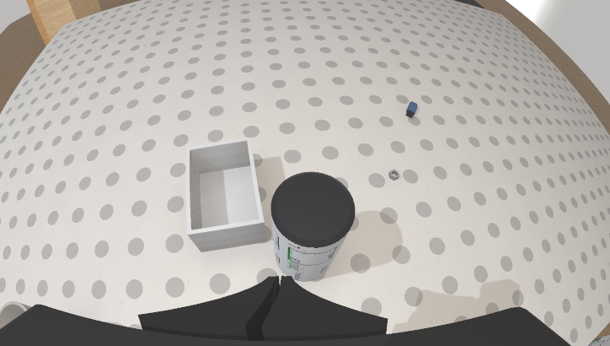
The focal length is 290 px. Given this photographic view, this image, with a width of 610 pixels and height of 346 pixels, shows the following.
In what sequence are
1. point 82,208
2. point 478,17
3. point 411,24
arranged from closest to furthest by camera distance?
point 82,208, point 411,24, point 478,17

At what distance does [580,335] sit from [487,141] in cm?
38.8

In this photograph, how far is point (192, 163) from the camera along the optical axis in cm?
32.7

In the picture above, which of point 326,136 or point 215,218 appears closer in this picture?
point 215,218

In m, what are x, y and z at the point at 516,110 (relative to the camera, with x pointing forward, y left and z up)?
(0.521, -0.483, 0.150)

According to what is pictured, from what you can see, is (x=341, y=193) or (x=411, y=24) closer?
(x=341, y=193)

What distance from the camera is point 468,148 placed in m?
0.433

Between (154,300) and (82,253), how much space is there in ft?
0.425

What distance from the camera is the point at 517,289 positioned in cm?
29.7

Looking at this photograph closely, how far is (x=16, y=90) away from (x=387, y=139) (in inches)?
37.05

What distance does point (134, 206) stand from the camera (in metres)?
0.332

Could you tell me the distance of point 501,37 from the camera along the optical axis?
0.769m

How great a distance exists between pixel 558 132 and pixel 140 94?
92.9 centimetres

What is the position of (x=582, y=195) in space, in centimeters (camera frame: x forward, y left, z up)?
(40.2, -59.1, -3.9)

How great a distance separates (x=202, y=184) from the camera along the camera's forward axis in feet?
1.165

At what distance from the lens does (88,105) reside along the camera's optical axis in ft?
1.435

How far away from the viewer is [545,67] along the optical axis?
0.713 m
